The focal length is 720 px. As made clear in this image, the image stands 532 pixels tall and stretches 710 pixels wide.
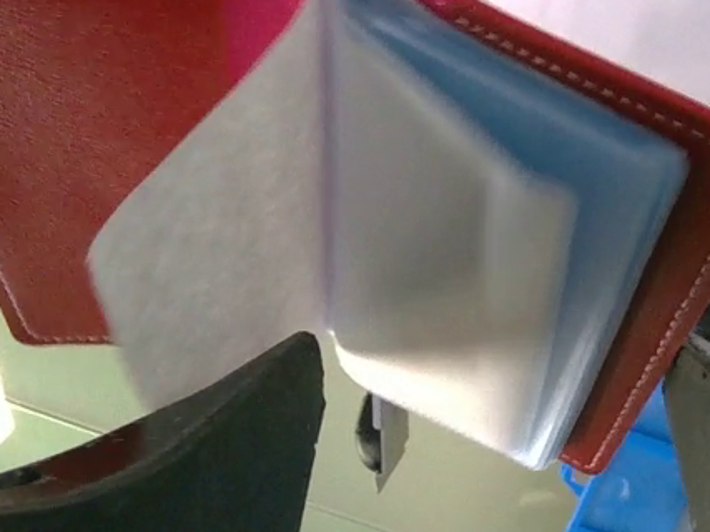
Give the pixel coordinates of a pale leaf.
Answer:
[281, 241]

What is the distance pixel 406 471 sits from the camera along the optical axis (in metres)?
1.634

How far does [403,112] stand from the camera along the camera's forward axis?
0.123m

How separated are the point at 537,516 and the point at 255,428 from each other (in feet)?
5.318

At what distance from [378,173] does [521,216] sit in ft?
0.094

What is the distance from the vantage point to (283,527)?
12.6cm

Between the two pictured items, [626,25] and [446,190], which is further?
[626,25]

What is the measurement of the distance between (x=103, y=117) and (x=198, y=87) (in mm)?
21

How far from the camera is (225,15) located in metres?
0.131

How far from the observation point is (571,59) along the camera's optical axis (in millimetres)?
106

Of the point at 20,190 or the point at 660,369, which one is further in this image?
the point at 20,190

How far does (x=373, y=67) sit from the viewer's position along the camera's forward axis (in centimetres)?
12.0

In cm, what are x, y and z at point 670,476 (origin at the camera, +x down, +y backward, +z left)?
(23.1, -73.3, -34.3)

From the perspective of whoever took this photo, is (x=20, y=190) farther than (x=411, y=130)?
Yes

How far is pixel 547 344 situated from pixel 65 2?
107mm

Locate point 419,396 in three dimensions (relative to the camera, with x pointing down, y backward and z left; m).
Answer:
(0.030, -0.167, -0.015)

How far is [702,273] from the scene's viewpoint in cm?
11.7

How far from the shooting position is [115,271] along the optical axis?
0.151m
